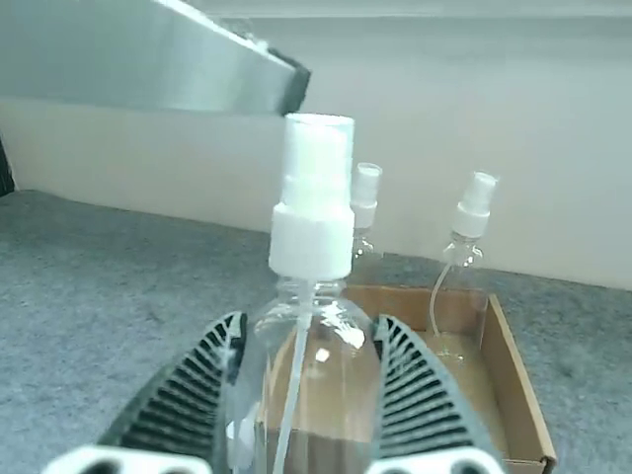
Locate the held bottle and estimate the distance from the camera (centimeters).
Answer: column 308, row 386, 11 cm
In this picture, how far from the camera is point column 594, row 32? A rough figure will do.
Answer: Depth: 36 cm.
Depth to point column 55, row 42, please. A rough figure will do.
Answer: Roughly 6 cm.
